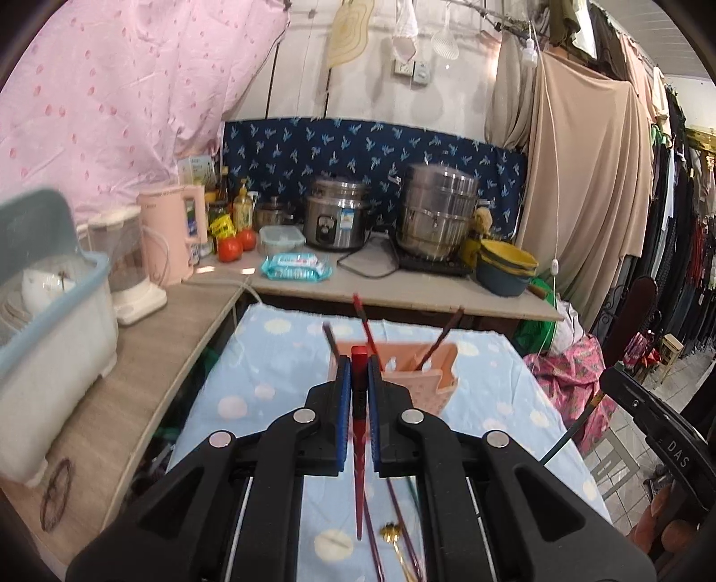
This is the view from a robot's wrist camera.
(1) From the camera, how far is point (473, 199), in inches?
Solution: That's 33.7 inches.
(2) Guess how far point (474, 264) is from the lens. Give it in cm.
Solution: I'd say 105.7 centimetres.
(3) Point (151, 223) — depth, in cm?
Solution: Looks like 50.3 centimetres.
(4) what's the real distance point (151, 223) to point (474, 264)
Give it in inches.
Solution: Approximately 43.8 inches.
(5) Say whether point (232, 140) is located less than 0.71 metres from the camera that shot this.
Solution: Nope
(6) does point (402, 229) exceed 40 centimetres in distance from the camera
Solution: Yep
